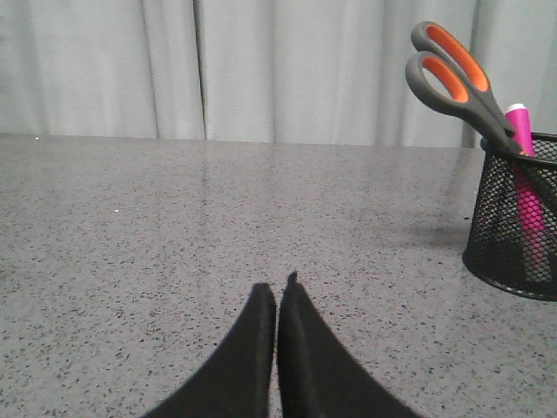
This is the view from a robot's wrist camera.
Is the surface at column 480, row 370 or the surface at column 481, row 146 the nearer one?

The surface at column 480, row 370.

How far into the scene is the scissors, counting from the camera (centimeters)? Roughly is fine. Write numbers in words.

Twenty-nine centimetres.

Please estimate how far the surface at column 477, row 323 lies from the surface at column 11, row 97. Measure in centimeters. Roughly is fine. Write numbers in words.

Sixty-eight centimetres.

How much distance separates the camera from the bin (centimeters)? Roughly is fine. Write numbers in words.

Twenty-nine centimetres.

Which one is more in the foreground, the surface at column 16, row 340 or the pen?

The surface at column 16, row 340.

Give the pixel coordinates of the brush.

No brush in view.

